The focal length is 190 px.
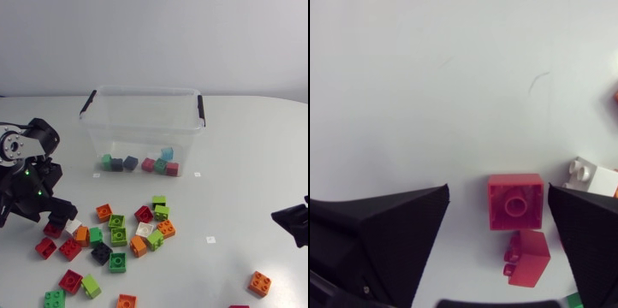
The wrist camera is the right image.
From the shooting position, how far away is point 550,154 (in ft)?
0.39

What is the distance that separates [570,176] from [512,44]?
0.324ft

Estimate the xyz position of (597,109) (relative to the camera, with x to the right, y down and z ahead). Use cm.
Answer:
(8.9, -2.9, 10.6)

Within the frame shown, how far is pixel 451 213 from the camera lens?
0.14 m

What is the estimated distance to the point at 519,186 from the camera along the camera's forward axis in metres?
0.11

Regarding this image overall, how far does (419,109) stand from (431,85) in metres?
0.02

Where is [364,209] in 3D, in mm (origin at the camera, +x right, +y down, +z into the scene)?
(-33, 18, 55)

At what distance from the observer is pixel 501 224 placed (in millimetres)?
114

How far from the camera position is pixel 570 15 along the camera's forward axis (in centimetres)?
9.7

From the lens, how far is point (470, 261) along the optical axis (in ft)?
0.48

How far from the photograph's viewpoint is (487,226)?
13.8cm

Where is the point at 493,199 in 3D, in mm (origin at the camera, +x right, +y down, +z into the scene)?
(18, 28, 117)

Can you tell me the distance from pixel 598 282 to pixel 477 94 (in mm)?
123

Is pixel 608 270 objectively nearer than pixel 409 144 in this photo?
Yes

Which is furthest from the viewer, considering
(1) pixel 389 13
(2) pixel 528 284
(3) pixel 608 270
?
(1) pixel 389 13

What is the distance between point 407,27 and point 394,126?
8.0cm

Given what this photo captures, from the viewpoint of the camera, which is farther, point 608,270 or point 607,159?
point 607,159

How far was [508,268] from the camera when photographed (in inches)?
4.46

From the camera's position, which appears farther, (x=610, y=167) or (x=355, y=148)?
(x=355, y=148)

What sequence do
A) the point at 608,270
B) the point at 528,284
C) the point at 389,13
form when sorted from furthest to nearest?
the point at 389,13, the point at 528,284, the point at 608,270

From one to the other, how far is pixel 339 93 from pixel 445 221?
14.8 centimetres

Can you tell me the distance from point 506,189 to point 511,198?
0.039ft

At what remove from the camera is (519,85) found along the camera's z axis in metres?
0.12
